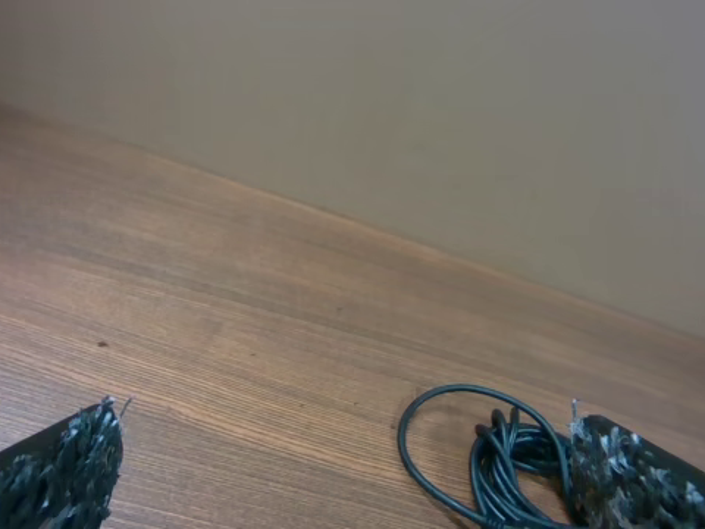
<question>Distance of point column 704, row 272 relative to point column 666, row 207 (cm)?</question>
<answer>11.4</answer>
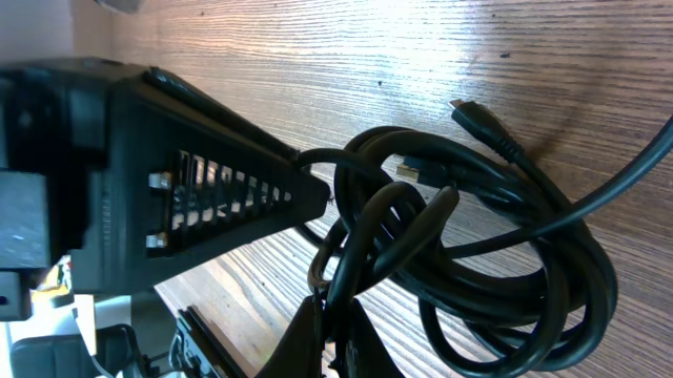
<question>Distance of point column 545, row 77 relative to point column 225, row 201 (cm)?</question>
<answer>15.3</answer>
